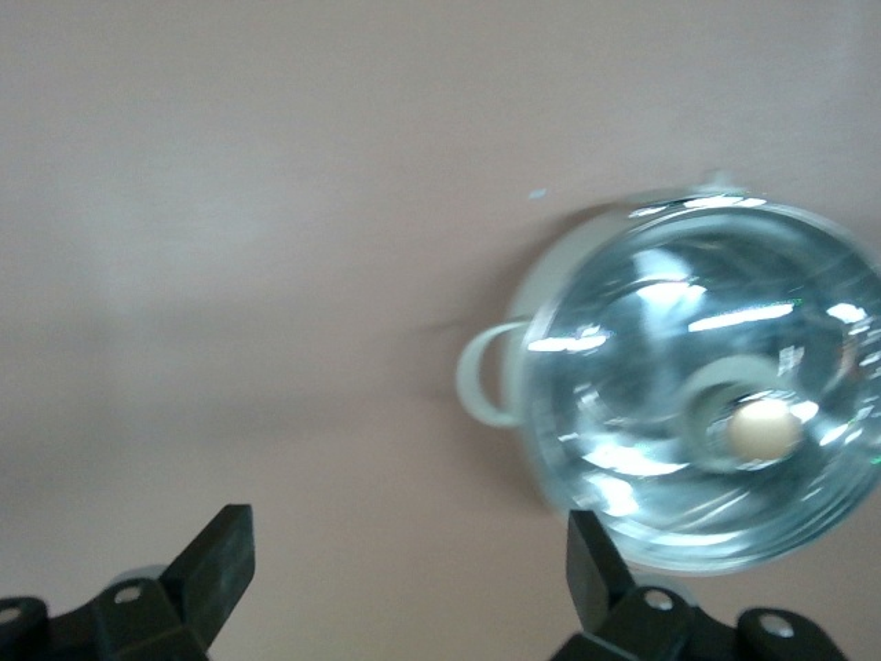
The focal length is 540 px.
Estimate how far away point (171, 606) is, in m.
0.101
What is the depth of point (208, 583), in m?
0.122
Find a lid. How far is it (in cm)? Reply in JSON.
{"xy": [705, 444], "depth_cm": 32.1}
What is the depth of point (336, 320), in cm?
47.4
